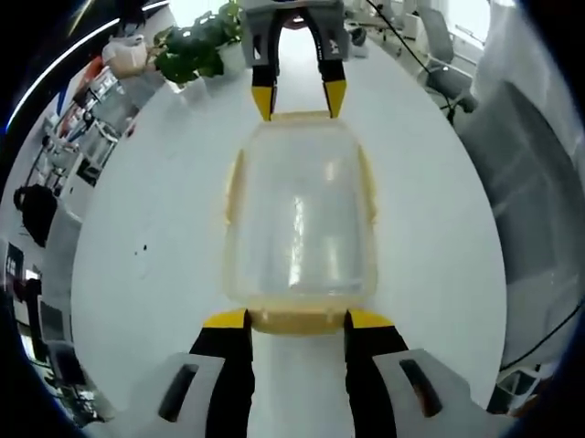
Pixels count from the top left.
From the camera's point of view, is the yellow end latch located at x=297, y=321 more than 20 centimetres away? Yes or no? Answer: no
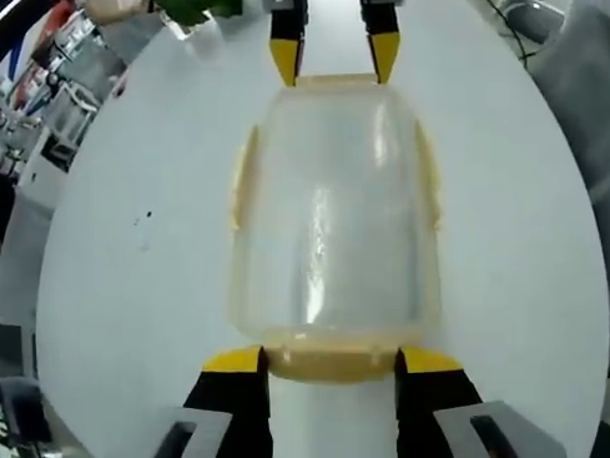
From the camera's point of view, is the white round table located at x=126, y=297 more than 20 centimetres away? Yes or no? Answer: yes
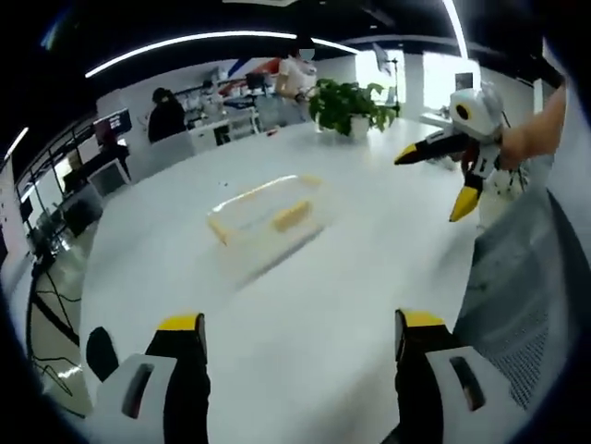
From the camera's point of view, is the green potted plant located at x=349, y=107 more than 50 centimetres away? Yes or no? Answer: yes
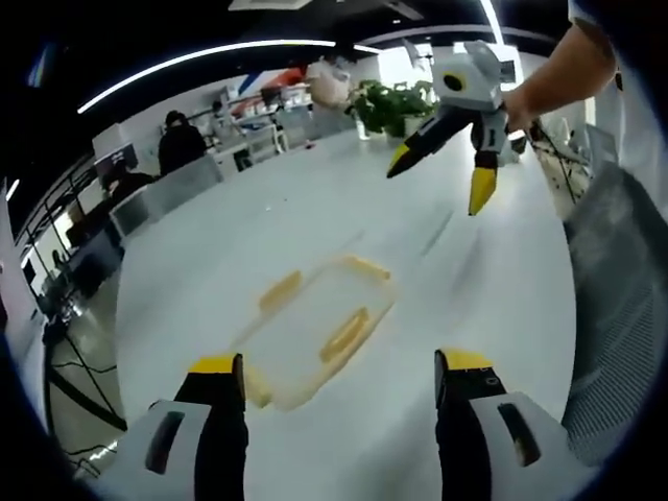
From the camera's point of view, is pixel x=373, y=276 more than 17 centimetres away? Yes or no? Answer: yes
